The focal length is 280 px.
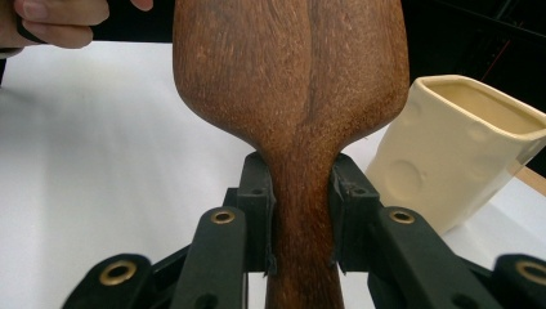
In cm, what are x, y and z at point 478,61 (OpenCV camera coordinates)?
(122.7, -55.6, 165.5)

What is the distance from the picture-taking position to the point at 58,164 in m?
0.22

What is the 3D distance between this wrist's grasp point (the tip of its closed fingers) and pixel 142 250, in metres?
0.13

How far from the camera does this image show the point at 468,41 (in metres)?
1.33

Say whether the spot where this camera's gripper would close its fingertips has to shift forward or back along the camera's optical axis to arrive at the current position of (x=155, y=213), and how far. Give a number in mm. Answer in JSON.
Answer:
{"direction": "forward", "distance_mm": 92}

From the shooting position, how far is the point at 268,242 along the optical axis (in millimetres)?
73

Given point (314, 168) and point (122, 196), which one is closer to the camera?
point (314, 168)

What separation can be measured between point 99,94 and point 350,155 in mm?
281

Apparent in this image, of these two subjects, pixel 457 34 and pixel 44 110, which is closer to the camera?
pixel 44 110

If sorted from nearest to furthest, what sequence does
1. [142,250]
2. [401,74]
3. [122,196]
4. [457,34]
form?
[401,74]
[142,250]
[122,196]
[457,34]

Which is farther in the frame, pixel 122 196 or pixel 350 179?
pixel 122 196

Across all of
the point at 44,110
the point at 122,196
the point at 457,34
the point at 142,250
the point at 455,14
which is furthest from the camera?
the point at 457,34

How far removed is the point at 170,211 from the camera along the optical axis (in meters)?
0.21

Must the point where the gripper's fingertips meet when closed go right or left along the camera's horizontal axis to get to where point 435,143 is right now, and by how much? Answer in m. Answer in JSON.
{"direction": "right", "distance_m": 0.104}

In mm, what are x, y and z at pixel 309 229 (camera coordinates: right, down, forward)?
(11, 22, 80)

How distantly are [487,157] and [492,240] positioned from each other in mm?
124

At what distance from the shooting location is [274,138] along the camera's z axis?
84mm

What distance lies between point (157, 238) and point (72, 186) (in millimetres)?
81

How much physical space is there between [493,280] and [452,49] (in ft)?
5.39

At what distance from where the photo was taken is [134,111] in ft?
0.96

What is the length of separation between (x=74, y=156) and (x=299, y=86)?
227 mm

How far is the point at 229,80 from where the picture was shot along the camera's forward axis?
0.08 meters

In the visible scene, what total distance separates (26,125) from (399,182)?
1.062ft

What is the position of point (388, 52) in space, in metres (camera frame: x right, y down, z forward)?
(0.035, -0.031, 0.085)

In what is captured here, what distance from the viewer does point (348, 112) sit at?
8.5 cm

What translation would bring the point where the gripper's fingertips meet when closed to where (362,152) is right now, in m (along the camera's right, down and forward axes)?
(0.092, -0.008, 0.202)

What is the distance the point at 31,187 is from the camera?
200 millimetres
